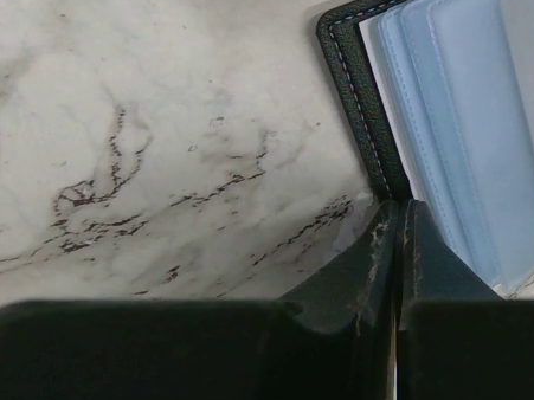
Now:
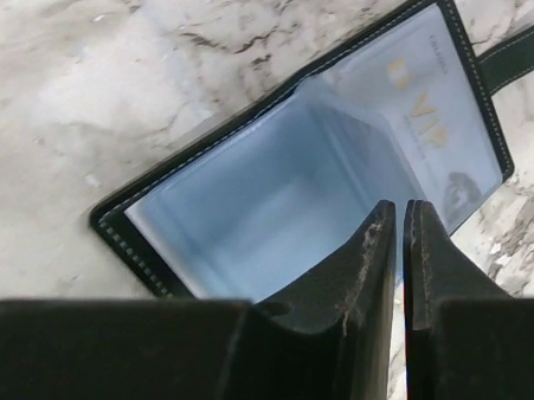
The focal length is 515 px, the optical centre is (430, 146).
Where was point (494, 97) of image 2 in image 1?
out of view
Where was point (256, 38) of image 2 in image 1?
out of view
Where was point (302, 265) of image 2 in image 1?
[527, 176]
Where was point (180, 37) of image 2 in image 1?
out of view
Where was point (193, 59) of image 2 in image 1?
out of view
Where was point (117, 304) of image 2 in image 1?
on the gripper
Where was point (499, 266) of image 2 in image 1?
out of view
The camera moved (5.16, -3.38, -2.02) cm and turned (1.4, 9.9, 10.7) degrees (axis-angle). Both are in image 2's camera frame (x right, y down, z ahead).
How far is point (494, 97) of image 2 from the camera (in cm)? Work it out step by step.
Same point in image 1: out of view, so can't triangulate
Depth ≈ 25.6 cm
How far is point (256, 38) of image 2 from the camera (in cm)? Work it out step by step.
Same point in image 1: out of view, so can't triangulate
Depth ≈ 17.5 cm
